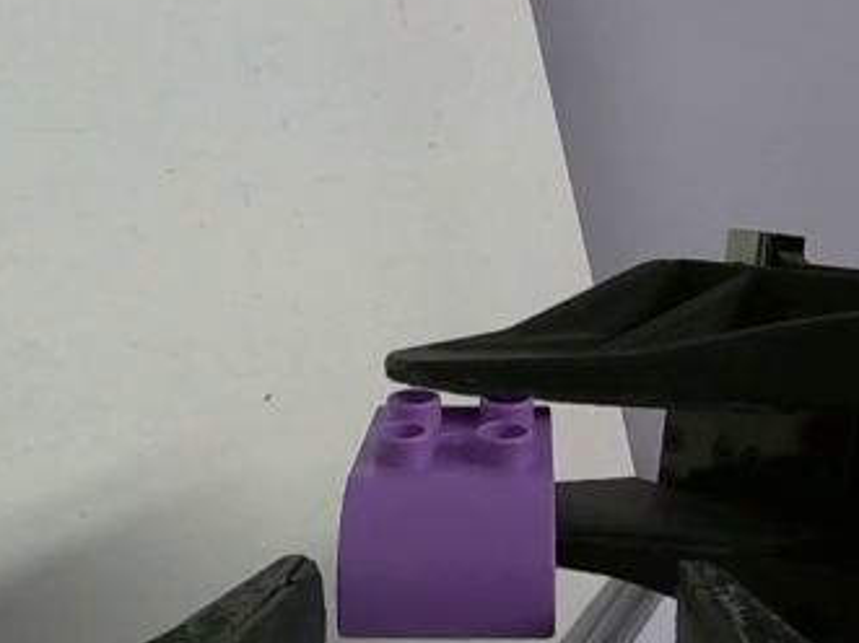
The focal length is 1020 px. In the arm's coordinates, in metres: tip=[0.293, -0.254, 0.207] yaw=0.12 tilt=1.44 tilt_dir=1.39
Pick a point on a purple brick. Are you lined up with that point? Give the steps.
Purple brick: pixel (445, 519)
Where the gripper would land, going straight down: (496, 580)
Gap right in the picture ≈ -0.006 m
Gap up in the picture ≈ 0.009 m
Picture right, in the arm's axes = (cos(yaw), sin(yaw)) = (cos(0.12), sin(0.12)) = (0.993, 0.120)
Picture up, in the arm's axes = (-sin(yaw), cos(yaw)) = (-0.120, 0.993)
Move = gap right × picture right + gap up × picture up = -0.006 × (0.993, 0.120) + 0.009 × (-0.120, 0.993) = (-0.007, 0.008) m
Target = tip + move = (0.293, -0.254) + (-0.007, 0.008) = (0.286, -0.246) m
Length of the move = √((-0.007)² + 0.008²) = 0.011 m
Lined up (within 0.02 m)? 0.011 < 0.02, so yes
